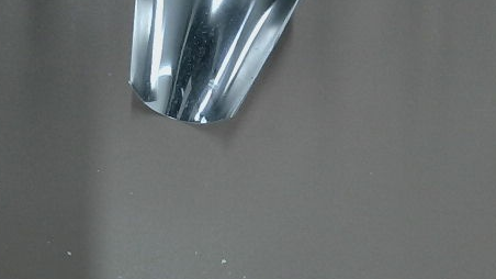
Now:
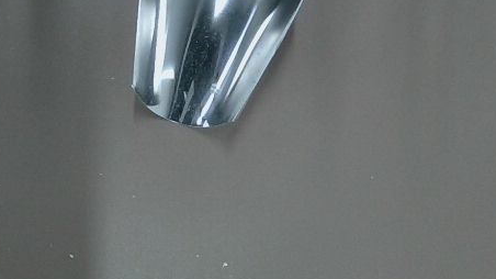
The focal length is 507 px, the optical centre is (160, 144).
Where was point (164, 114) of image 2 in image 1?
[161, 111]
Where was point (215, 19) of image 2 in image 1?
[213, 14]
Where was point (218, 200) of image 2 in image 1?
[217, 197]
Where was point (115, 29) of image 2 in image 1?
[112, 24]
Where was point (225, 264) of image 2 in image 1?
[224, 261]
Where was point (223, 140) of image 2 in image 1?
[221, 136]
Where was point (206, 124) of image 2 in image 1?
[204, 120]
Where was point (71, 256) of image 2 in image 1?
[69, 253]
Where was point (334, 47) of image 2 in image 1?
[332, 42]
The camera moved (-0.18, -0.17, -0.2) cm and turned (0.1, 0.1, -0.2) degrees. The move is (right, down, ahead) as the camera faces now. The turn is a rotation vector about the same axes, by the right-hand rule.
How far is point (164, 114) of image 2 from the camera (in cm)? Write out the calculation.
Same point in image 1: (161, 111)
Lens distortion: small
Corrected for the turn = (161, 111) rotated by (-0.1, -0.1, 0.2) degrees = (160, 112)
Disparity in x = 160 − 164 = -4 px, too small to triangulate
Depth by eye ≈ 32.4 cm
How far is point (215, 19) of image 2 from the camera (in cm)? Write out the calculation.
Same point in image 1: (213, 14)
Lens distortion: small
Corrected for the turn = (213, 14) rotated by (-0.1, -0.1, 0.2) degrees = (213, 15)
Disparity in y = 15 − 19 = -4 px, too small to triangulate
Depth by eye ≈ 30.9 cm
